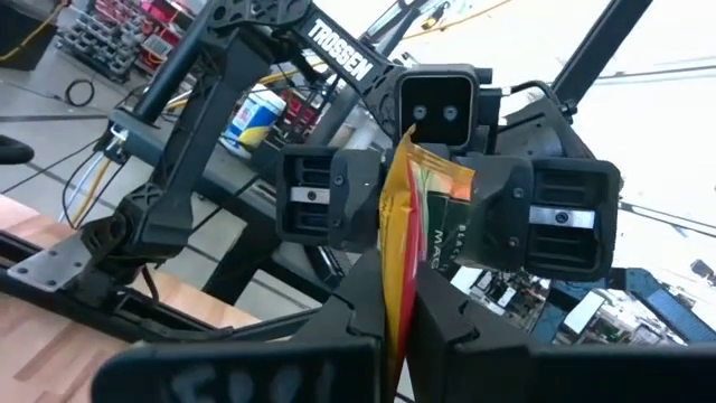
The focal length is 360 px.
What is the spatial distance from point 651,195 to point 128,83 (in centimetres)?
593.2

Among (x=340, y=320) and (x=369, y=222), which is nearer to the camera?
(x=340, y=320)

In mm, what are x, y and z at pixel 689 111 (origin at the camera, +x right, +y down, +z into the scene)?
(2953, -839, 3222)

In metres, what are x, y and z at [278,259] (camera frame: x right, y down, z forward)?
(-0.191, 0.125, 0.831)

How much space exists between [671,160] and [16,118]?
5499 mm

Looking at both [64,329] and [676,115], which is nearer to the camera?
[64,329]

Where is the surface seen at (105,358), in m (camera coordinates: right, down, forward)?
(-0.284, 0.171, 0.399)

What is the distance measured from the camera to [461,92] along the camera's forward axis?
0.684 ft

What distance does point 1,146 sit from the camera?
3.868 ft

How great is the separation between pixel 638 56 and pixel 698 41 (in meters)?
0.472

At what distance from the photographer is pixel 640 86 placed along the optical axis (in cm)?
349.2

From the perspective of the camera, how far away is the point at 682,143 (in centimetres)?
329.4

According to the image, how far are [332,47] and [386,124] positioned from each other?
0.408 feet

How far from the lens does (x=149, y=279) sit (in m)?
0.513

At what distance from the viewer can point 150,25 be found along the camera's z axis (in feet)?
13.767

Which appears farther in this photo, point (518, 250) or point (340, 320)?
point (518, 250)

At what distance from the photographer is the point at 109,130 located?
2.541 feet

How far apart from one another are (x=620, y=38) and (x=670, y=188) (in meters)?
3.933

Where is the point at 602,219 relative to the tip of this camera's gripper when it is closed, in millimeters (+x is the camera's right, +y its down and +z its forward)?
(111, -11, 71)

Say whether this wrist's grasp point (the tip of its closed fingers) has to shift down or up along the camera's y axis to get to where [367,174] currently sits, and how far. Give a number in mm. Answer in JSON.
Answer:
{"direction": "up", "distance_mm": 35}

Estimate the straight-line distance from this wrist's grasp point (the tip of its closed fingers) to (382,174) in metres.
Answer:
0.096

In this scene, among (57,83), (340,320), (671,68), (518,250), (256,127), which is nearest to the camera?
(340,320)

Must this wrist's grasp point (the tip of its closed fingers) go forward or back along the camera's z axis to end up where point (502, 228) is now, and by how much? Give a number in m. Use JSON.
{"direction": "forward", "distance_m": 0.071}

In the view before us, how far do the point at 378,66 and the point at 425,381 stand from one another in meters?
0.312

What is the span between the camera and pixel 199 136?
1.388 ft

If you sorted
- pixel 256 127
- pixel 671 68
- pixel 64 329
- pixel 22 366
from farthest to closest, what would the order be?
pixel 671 68, pixel 256 127, pixel 64 329, pixel 22 366

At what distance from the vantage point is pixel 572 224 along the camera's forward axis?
18.5cm
